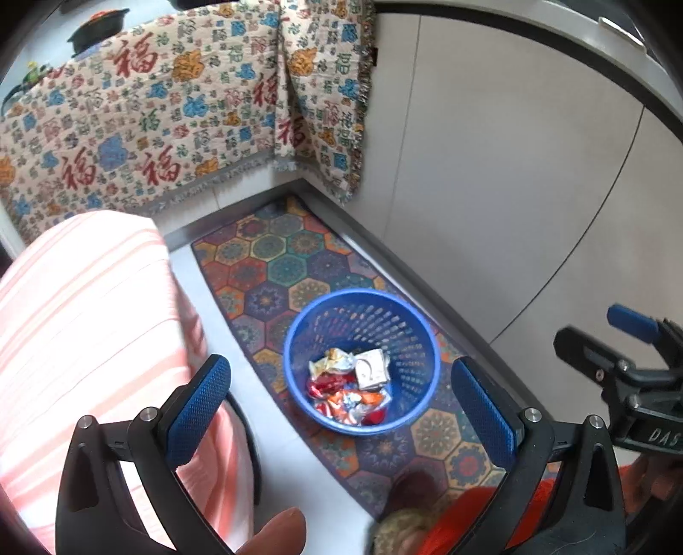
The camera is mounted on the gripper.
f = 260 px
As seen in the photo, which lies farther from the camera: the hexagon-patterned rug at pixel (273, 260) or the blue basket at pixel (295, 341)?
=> The hexagon-patterned rug is farther.
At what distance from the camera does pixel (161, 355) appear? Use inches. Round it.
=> Pixel (161, 355) sits about 6 inches away.
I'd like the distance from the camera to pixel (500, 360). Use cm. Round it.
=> I'd estimate 51 centimetres.
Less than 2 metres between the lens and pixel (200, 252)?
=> yes
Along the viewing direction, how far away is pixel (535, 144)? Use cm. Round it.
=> Somewhere near 28 centimetres.
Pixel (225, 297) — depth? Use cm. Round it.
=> Pixel (225, 297) sits about 74 centimetres away.
